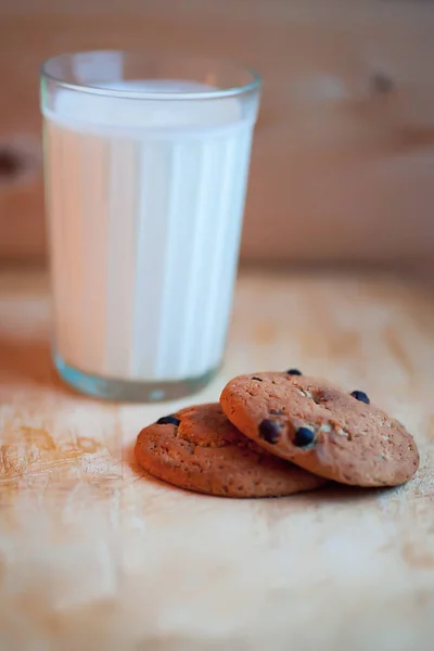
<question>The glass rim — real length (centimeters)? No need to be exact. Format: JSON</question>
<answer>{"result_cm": 7}</answer>
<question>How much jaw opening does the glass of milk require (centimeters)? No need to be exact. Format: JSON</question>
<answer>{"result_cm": 6}</answer>
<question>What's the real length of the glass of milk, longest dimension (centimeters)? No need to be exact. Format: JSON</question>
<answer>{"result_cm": 11}</answer>
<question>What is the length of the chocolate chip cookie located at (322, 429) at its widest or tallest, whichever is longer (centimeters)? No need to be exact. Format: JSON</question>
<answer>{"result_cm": 6}</answer>
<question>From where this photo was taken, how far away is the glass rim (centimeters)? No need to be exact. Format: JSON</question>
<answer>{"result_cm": 39}</answer>
